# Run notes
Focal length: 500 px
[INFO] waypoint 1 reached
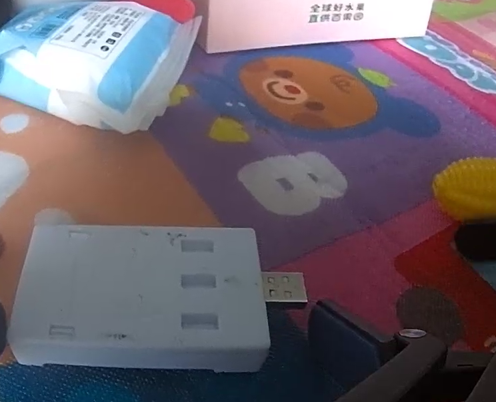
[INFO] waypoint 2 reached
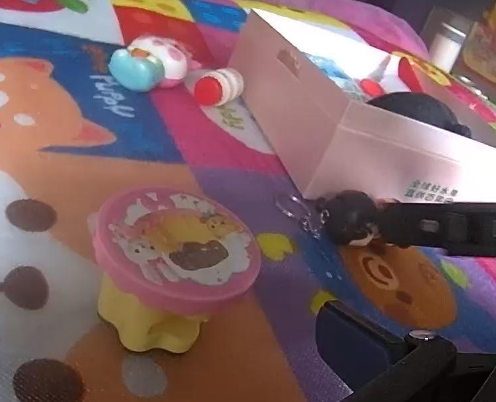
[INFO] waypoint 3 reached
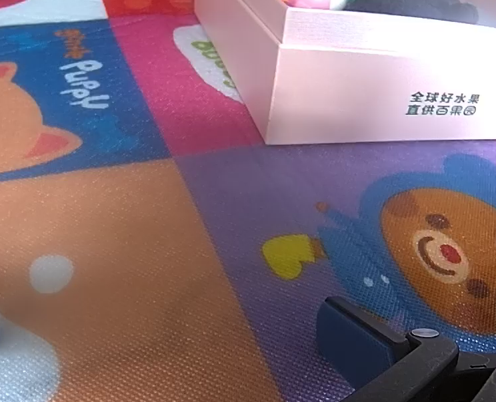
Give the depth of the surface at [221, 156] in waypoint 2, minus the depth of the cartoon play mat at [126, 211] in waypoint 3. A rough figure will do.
12 cm.
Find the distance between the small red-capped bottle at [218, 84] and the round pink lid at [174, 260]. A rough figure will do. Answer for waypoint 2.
23 cm.
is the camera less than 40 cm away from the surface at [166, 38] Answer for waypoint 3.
Yes.
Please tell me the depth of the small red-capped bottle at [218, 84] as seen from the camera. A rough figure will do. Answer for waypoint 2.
35 cm.
